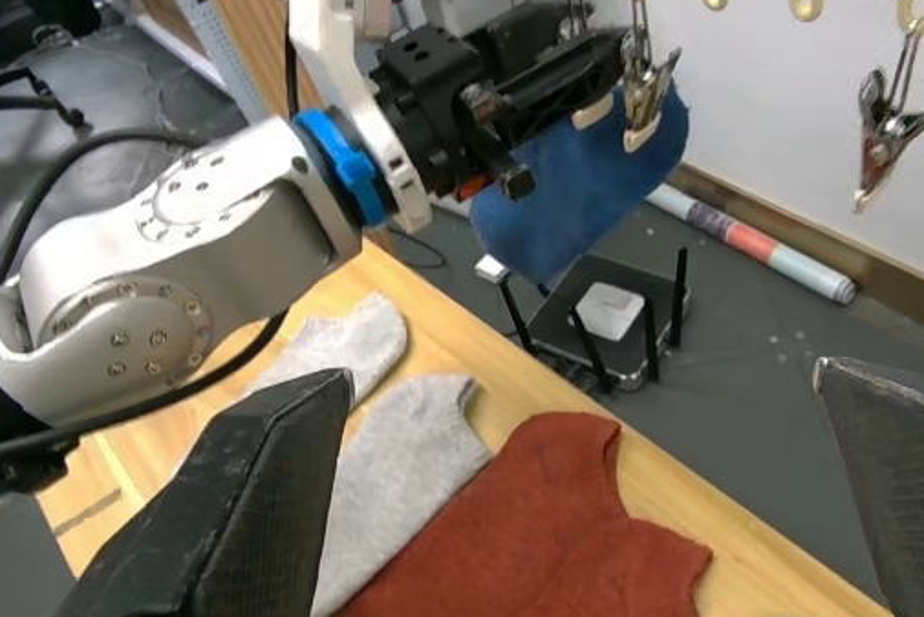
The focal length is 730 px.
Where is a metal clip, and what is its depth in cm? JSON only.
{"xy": [886, 130], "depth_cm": 22.8}
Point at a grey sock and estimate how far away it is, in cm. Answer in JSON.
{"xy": [410, 454], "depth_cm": 42.7}
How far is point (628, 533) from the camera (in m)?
0.373
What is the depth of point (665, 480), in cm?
39.9
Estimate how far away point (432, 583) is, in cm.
37.3
